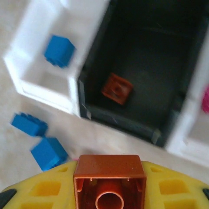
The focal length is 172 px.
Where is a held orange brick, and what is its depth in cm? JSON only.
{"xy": [109, 180], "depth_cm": 7.3}
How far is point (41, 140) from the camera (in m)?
0.250
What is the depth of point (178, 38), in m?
0.252
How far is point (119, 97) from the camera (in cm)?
23.9
